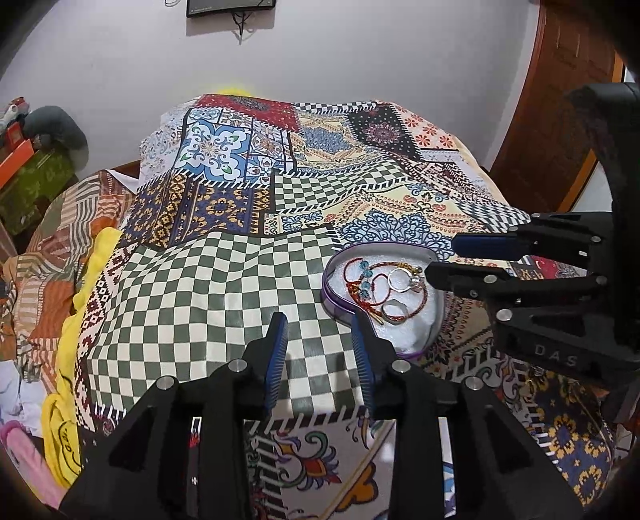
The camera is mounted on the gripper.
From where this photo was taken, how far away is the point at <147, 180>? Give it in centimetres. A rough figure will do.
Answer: 33 cm
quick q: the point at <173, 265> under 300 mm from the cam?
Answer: yes
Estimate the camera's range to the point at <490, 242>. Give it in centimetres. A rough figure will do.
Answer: 13 cm
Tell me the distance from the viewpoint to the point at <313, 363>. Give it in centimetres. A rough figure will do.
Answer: 17 cm
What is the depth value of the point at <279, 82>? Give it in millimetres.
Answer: 987 mm
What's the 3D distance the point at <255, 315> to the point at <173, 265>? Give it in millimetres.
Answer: 96 mm
